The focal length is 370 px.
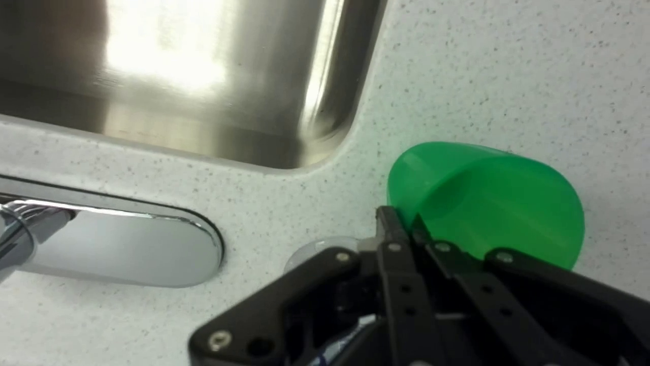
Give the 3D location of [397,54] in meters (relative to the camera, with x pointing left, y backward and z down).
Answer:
(-0.037, -0.197, -0.069)

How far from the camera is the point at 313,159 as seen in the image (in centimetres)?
22.9

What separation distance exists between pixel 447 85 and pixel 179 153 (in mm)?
160

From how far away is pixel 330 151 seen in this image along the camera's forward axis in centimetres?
22.7

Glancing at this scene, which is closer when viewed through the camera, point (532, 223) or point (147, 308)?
point (532, 223)

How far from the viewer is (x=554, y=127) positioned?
0.706ft

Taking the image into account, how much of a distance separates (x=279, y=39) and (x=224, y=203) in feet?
0.34

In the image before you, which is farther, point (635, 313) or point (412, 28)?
point (412, 28)

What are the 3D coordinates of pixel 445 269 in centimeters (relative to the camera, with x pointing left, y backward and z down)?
(-3.6, -11.3, 2.6)

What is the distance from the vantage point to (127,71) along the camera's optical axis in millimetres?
209

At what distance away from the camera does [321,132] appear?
0.23 meters

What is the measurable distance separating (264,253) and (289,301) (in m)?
0.16

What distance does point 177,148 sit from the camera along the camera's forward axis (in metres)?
0.23

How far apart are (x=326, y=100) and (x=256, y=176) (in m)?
0.06

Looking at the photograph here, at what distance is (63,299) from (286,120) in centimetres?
21.4

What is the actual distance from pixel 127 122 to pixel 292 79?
0.333ft

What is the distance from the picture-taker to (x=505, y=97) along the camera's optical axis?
20.7cm

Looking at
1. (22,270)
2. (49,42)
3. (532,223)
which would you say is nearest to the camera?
(532,223)

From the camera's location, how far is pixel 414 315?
0.09 meters

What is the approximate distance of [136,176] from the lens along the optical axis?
22.6 cm

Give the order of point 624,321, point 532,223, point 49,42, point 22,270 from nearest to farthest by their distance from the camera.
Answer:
point 624,321 → point 532,223 → point 49,42 → point 22,270

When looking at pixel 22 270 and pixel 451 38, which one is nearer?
pixel 451 38

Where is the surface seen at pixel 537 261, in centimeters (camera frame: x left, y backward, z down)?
(-6.7, -11.8, 2.4)
